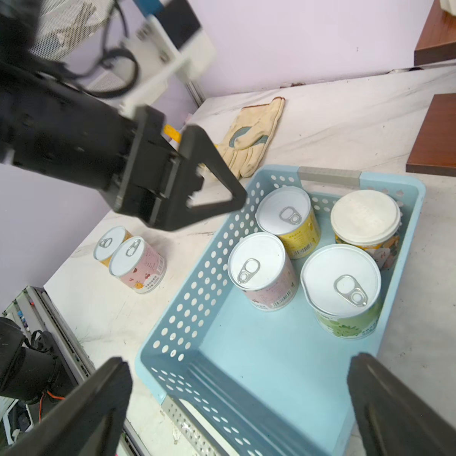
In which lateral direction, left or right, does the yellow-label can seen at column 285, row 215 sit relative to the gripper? right
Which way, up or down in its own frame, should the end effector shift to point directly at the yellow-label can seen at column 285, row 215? down
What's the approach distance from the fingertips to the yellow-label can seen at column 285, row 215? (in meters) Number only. 0.244
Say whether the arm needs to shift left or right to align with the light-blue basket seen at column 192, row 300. left
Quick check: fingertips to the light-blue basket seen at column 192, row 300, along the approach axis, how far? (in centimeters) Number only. 18.7
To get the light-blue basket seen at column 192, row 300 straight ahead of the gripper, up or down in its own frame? down
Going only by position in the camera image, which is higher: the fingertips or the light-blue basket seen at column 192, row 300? the light-blue basket seen at column 192, row 300
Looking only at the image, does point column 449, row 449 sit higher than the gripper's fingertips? no
